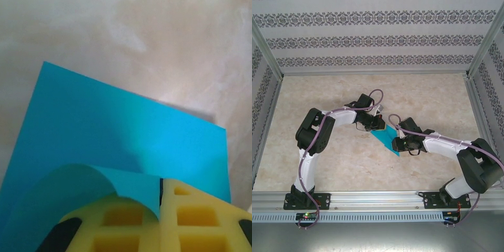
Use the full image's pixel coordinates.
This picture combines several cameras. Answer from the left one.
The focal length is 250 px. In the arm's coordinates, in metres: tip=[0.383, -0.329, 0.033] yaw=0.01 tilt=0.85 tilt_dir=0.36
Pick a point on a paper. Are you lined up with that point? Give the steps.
Paper: pixel (117, 129)
Where the gripper would land, going straight down: (135, 178)
Error right in the image ≈ -0.008 m
Error up in the image ≈ 0.022 m
Image right, in the arm's axes = (cos(yaw), sin(yaw)) = (cos(0.01), sin(0.01)) = (1.000, 0.010)
Image up, in the arm's axes = (-sin(yaw), cos(yaw)) = (-0.010, 1.000)
Move = error right × image right + error up × image up = -0.008 × (1.000, 0.010) + 0.022 × (-0.010, 1.000) = (-0.008, 0.022) m
Goal = tip + move = (0.383, -0.329) + (-0.008, 0.022) = (0.375, -0.307) m
Length of the move = √((-0.008)² + 0.022²) = 0.023 m
Lined up (within 0.02 m)? 0.023 ≥ 0.02, so no
